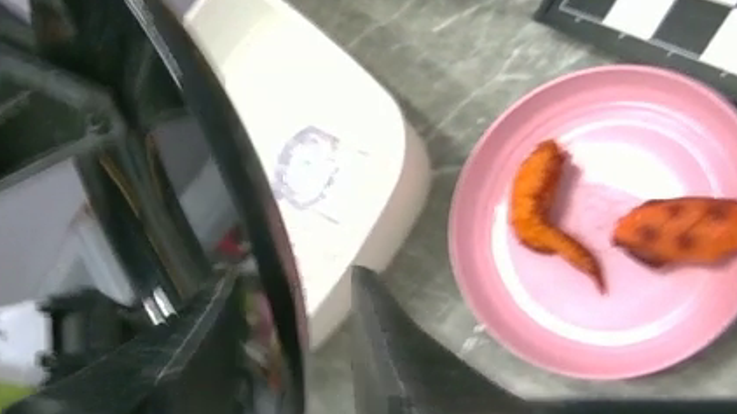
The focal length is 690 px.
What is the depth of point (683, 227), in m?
0.392
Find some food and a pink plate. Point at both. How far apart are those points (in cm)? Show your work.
Food: at (687, 229), depth ≈ 39.1 cm
Pink plate: at (645, 133), depth ≈ 44.3 cm
Gap in the image plane ≈ 6.0 cm
Depth gap = 44.3 - 39.1 = 5.2 cm
Total distance = √(gap in the image plane² + depth gap²) = √(6.0² + 5.2²) = 7.9 cm
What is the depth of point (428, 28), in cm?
59.1
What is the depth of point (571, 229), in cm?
45.9
